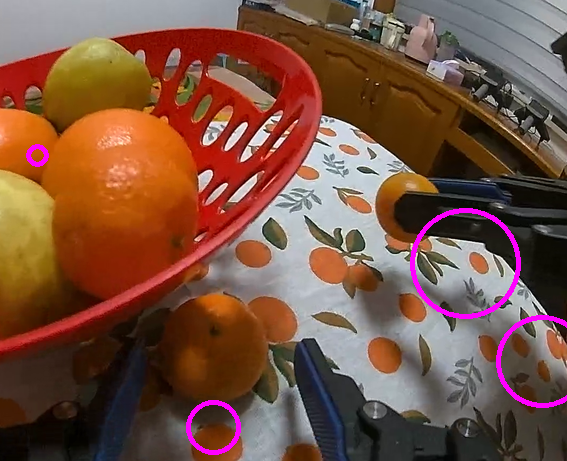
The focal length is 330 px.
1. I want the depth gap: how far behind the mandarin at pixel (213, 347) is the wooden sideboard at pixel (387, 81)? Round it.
44 inches
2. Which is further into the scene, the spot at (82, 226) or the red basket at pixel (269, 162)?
The red basket at pixel (269, 162)
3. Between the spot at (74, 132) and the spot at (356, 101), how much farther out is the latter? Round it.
50 inches
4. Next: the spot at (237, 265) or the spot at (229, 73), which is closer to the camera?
The spot at (237, 265)
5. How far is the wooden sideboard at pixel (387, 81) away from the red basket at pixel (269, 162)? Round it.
53 inches
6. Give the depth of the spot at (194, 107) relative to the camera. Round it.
7 inches
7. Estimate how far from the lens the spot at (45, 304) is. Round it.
3 inches
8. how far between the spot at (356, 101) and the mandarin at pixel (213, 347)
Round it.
58 inches
